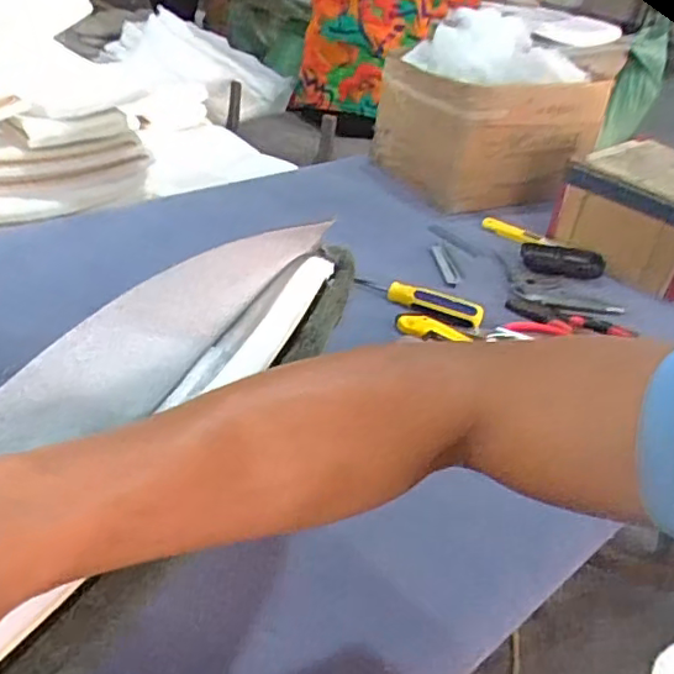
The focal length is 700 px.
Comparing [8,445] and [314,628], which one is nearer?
[8,445]

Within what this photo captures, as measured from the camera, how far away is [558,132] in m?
1.04

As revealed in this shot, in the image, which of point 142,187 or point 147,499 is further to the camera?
point 142,187

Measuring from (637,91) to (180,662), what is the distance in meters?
2.67

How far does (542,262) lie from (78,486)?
78.4 cm

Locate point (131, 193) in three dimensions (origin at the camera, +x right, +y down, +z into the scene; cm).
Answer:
(-45.3, -31.7, 153.6)

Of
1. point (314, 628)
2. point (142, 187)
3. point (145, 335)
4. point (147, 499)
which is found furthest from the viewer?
point (142, 187)

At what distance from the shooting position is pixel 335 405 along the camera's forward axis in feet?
1.05

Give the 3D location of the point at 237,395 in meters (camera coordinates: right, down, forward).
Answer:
(-0.045, 0.027, 0.317)

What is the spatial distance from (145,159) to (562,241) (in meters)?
0.92

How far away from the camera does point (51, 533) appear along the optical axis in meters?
0.25

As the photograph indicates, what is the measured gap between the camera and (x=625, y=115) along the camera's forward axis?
2570 mm

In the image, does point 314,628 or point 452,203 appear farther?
point 452,203

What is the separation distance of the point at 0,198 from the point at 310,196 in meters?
0.65

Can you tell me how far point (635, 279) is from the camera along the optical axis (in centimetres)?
92.4

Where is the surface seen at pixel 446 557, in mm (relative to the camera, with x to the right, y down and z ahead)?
(83, 167, 527)

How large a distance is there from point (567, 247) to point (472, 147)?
0.20 meters

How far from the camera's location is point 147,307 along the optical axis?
13.77 inches

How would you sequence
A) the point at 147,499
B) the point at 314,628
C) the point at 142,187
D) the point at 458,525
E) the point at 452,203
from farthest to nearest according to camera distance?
the point at 142,187 > the point at 452,203 > the point at 458,525 > the point at 314,628 > the point at 147,499

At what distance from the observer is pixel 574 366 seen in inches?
13.33

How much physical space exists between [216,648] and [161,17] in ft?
7.80

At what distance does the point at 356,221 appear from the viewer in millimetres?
1000

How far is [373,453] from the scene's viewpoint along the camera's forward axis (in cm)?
32.5
